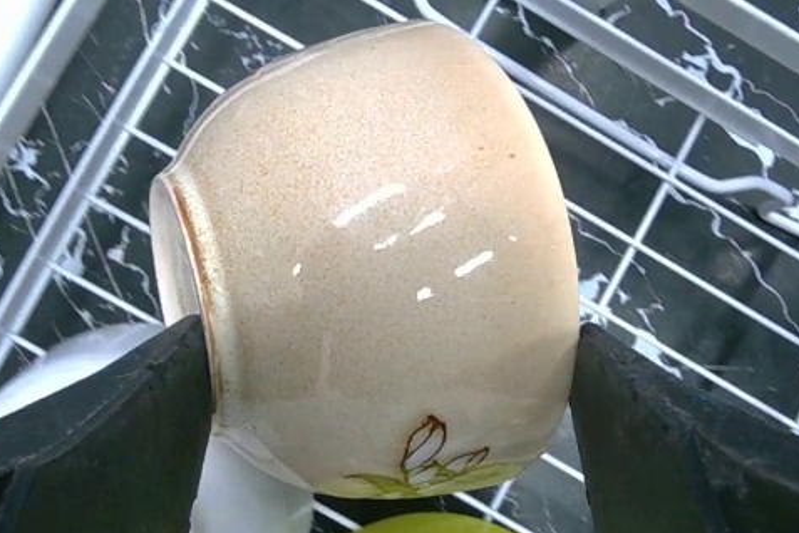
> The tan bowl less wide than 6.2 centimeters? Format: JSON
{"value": false}
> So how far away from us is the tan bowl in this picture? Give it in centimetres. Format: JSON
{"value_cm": 12.3}
